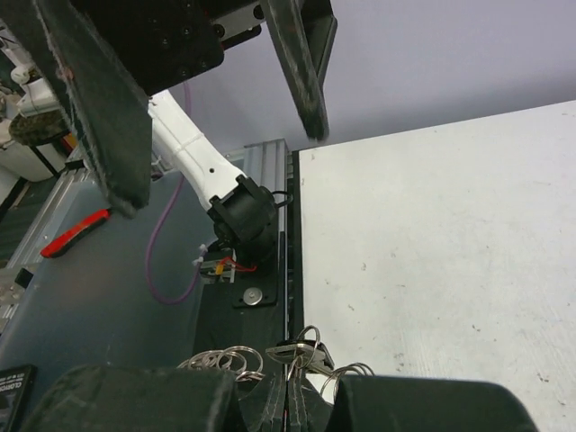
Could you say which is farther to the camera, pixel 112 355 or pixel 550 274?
pixel 112 355

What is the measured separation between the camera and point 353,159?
66.0 centimetres

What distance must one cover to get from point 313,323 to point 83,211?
21.54 inches

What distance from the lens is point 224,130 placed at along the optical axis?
2.502 feet

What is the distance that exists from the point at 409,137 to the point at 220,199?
39.5cm

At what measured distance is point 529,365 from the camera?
0.379 meters

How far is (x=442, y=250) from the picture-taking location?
0.494 metres

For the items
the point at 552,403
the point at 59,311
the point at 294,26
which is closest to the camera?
the point at 294,26

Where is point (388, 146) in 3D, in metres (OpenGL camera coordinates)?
(0.190, 0.127, -0.658)

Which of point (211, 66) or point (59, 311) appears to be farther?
point (59, 311)

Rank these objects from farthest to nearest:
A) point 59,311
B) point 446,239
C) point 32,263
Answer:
point 32,263 > point 59,311 > point 446,239

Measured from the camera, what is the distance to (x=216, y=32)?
0.150 m

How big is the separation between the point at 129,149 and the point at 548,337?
47.1 cm

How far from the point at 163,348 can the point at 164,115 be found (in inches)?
12.49

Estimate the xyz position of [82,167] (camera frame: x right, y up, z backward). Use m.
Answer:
(-0.491, 0.112, -0.845)

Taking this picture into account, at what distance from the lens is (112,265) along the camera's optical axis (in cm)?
61.7

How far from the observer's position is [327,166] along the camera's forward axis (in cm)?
66.6

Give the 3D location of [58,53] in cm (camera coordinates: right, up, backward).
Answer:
(-5.8, 4.1, -9.0)

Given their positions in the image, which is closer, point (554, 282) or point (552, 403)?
point (552, 403)

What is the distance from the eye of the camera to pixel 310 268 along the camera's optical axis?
532 mm

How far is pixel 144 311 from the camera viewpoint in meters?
0.541

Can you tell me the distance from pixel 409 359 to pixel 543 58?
1.938 ft

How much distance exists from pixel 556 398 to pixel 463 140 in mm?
411
